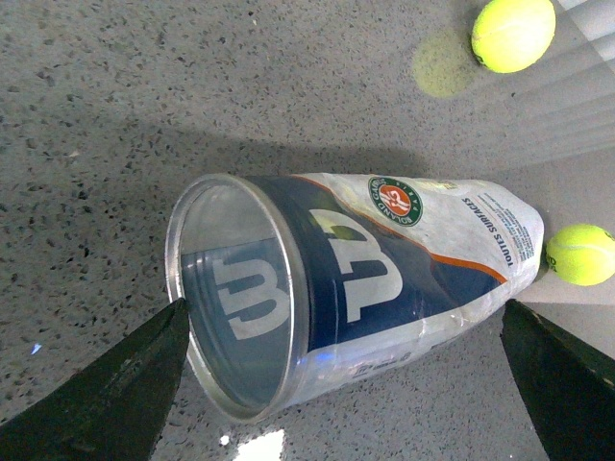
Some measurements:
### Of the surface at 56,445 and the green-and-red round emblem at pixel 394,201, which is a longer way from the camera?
the green-and-red round emblem at pixel 394,201

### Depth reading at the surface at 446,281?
roughly 15.3 centimetres

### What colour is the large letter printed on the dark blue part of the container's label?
White

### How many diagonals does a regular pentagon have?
Five diagonals

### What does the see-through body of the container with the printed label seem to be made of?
Clear plastic

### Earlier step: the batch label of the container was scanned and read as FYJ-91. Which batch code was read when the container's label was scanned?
The batch code read from the label was FYJ-91.

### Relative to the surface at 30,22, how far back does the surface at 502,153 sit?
roughly 25.8 centimetres

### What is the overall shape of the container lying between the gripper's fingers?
A cylinder

